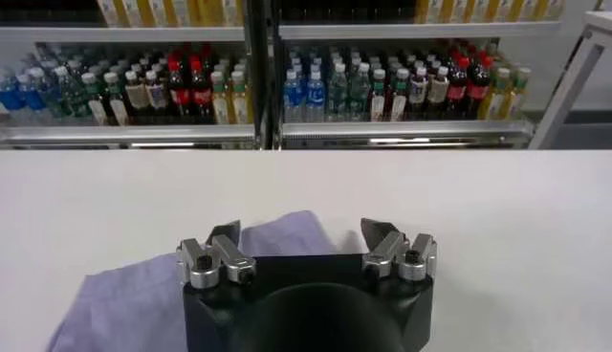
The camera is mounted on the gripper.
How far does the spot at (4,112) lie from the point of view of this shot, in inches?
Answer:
About 44.0 in from the camera.
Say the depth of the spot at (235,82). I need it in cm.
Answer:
Depth: 106.8 cm.
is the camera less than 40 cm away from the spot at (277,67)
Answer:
no
